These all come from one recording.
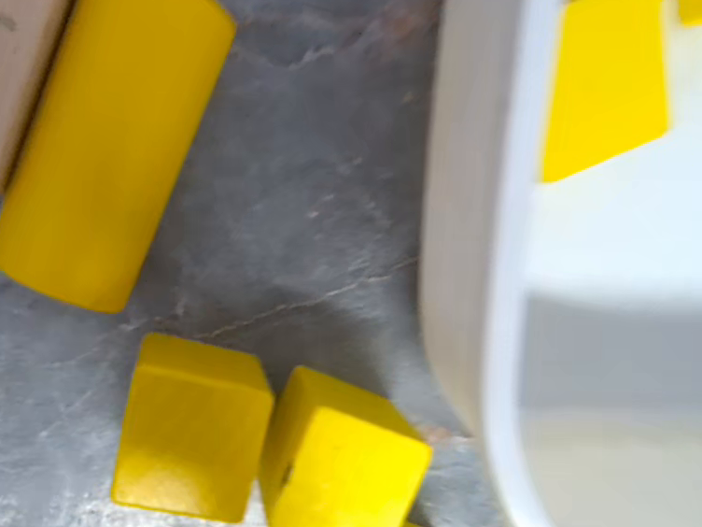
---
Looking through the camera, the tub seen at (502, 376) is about 0.102 m away.
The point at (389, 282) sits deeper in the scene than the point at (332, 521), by 0.029 m.
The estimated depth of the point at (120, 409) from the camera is 0.150 m.
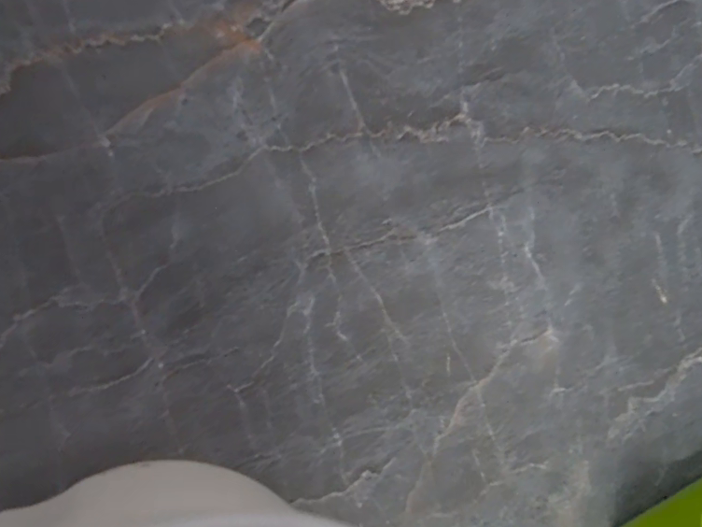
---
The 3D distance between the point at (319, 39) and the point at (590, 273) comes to 0.092 m.
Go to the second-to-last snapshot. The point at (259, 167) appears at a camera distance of 0.153 m.
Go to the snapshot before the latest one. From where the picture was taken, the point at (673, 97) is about 0.176 m away.
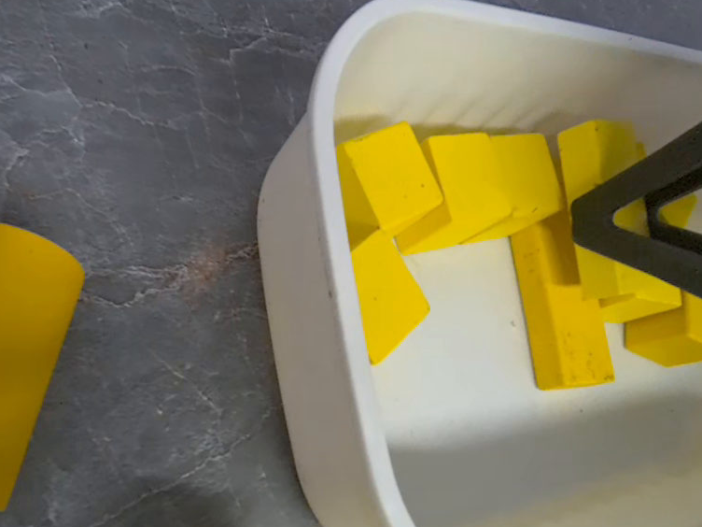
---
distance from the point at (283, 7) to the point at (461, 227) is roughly 0.104 m
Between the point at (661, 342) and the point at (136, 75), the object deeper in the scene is the point at (661, 342).
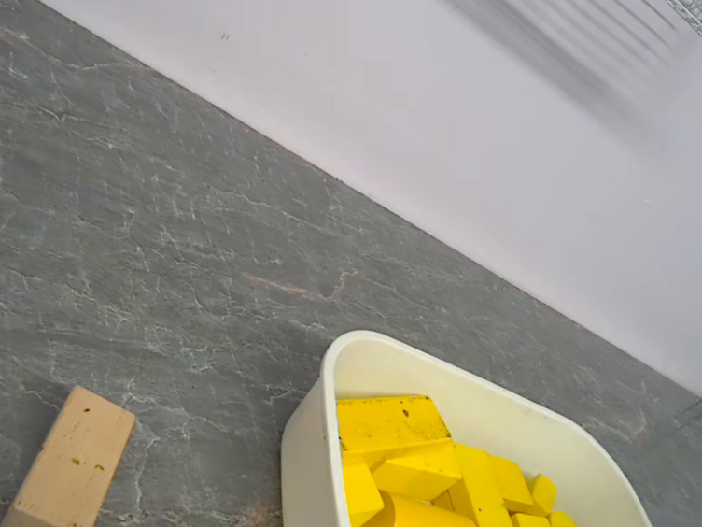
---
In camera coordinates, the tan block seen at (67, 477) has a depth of 0.222 m.
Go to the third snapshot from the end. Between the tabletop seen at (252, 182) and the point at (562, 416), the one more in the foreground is the tabletop seen at (252, 182).
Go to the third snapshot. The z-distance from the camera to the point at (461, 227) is 0.232 m.
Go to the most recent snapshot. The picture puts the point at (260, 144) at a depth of 0.563 m.
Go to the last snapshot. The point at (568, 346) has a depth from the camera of 0.697 m.
